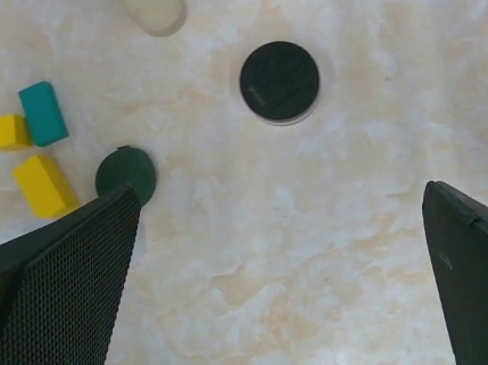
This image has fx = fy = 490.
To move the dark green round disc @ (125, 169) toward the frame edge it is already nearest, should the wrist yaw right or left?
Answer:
right
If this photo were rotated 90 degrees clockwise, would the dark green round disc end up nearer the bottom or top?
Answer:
top
